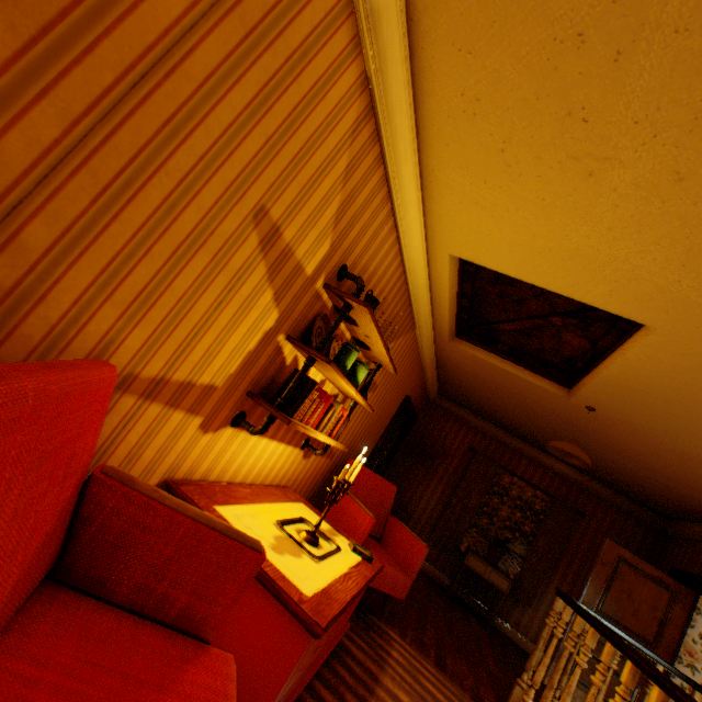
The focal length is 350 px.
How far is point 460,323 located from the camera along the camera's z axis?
4.58 metres

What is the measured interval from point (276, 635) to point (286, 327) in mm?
1575

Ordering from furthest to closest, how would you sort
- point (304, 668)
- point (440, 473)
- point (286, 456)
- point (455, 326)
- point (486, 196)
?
1. point (440, 473)
2. point (455, 326)
3. point (286, 456)
4. point (486, 196)
5. point (304, 668)

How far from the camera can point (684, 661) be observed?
553cm

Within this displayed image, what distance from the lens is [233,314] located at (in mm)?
1801

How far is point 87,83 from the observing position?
0.96 meters

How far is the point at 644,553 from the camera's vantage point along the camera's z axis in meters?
6.12

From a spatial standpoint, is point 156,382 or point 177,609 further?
point 156,382

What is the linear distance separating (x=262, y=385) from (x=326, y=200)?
121 cm

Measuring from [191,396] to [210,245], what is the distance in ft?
2.59

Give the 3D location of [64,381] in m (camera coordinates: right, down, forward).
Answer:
(-0.66, 0.07, 0.81)

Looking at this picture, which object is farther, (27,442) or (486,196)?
(486,196)

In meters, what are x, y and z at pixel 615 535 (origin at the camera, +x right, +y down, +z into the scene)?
(4.76, 3.32, 6.31)

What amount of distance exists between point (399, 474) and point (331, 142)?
6.98m

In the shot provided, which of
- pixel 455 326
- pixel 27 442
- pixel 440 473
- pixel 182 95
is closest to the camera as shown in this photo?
pixel 27 442

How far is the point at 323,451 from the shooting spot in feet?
10.5

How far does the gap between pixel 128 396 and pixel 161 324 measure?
1.15ft

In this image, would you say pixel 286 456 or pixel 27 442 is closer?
pixel 27 442

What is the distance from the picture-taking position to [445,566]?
22.2ft

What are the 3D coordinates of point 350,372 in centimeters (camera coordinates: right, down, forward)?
(0, 18, 292)

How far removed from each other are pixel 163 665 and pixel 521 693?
4.29 meters

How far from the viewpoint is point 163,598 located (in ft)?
4.01

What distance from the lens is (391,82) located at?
1894mm
